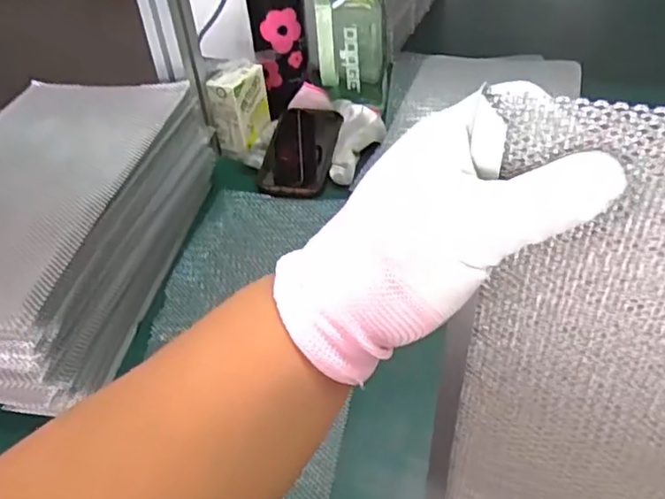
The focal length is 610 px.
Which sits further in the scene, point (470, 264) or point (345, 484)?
point (345, 484)

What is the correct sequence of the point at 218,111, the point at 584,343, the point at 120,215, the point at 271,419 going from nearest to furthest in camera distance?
the point at 271,419 → the point at 584,343 → the point at 120,215 → the point at 218,111

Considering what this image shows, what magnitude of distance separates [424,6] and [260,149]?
0.479 m

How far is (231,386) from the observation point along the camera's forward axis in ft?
0.740

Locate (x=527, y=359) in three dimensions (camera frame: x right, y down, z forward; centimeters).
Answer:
(8.9, 5.0, 28.1)

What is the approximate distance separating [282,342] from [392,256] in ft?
0.170

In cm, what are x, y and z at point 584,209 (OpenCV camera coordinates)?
(8.5, -1.4, 20.7)

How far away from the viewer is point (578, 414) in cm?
28.5

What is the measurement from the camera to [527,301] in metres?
0.262

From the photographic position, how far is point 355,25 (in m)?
0.784

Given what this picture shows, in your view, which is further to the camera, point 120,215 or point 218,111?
point 218,111

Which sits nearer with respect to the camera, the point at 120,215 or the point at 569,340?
the point at 569,340

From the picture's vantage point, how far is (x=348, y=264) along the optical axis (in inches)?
8.91

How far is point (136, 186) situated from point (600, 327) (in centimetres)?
44.6

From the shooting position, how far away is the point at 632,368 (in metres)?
0.257

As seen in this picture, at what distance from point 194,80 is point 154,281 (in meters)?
0.252

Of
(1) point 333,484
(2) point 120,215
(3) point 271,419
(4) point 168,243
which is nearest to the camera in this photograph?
(3) point 271,419

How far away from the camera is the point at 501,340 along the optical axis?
28.0 cm

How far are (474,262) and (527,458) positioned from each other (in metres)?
0.168

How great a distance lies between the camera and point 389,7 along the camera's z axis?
88.8 cm

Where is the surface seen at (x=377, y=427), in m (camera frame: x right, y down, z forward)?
(0.035, 0.138, 0.477)

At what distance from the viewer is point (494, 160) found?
0.221 metres

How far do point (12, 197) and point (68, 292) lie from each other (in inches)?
7.93
